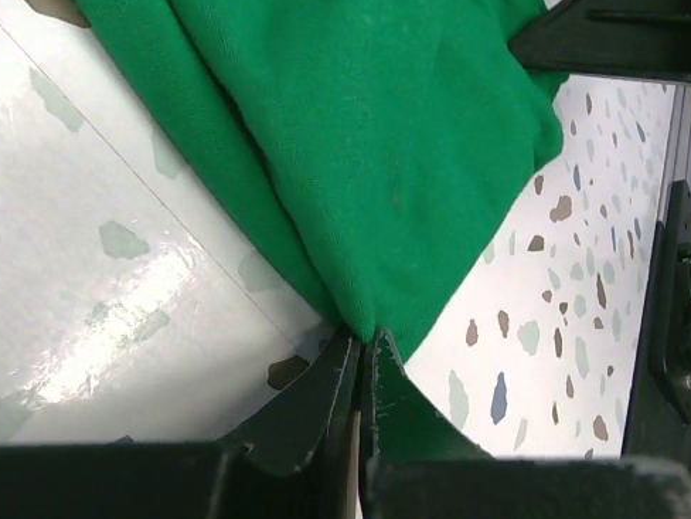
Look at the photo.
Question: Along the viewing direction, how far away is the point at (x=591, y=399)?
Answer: 27.1 cm

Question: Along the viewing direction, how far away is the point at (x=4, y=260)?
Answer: 10.0 cm

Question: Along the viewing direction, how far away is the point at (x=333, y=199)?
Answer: 13.6 cm

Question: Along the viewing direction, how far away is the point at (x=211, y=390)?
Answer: 12.4 cm

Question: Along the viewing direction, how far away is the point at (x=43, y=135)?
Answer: 10.7 cm

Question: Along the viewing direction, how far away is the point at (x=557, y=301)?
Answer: 25.6 cm

